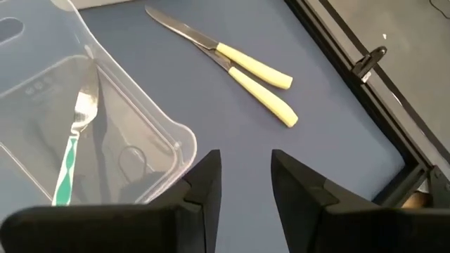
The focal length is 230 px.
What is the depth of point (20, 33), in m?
0.26
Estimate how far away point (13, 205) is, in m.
0.21
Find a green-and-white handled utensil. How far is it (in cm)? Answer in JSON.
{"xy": [86, 104], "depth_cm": 25.0}
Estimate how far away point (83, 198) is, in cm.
22.6
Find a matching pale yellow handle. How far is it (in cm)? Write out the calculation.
Location: (278, 79)
Opposite edges: (216, 48), (290, 85)
Size in pixels = √((290 - 216)² + (85 - 48)²) = 83 px
True size ≈ 11.0 cm
Distance from the camera = focal length × true size / size in pixels = 230 × 11.0 / 83 = 30.5 cm
